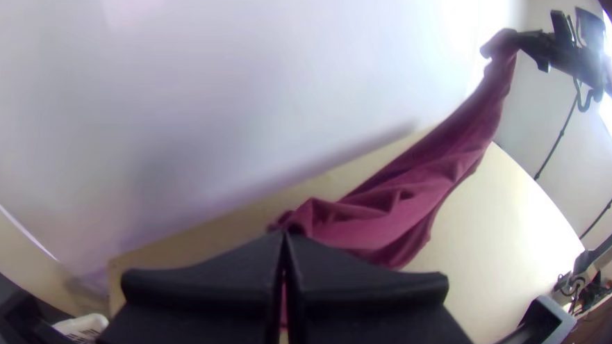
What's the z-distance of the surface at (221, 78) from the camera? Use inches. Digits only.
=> 17
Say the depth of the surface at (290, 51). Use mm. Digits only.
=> 469
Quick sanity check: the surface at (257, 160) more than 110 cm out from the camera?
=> nope
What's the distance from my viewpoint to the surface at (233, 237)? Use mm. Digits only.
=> 483
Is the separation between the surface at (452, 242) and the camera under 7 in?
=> nope
